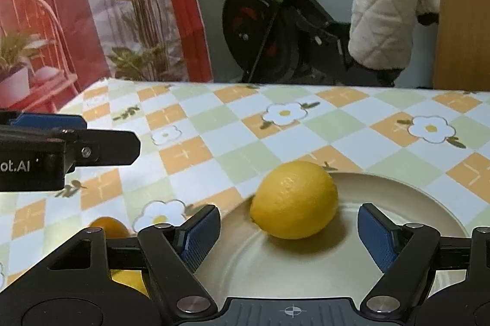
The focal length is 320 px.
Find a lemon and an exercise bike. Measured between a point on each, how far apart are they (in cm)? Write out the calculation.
Lemon: pixel (295, 199), depth: about 21.3 cm
Exercise bike: pixel (281, 36), depth: about 120.6 cm
Gap across the image: about 42.7 cm
Depth gap = 120.6 - 21.3 = 99.3 cm
Distance = sqrt(gap across the image^2 + depth gap^2) = sqrt(42.7^2 + 99.3^2) = 108.1 cm
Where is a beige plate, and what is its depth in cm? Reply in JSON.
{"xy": [250, 264], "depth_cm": 22.6}
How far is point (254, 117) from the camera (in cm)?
40.5
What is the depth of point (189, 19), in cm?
106.0
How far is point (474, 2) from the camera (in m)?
0.438
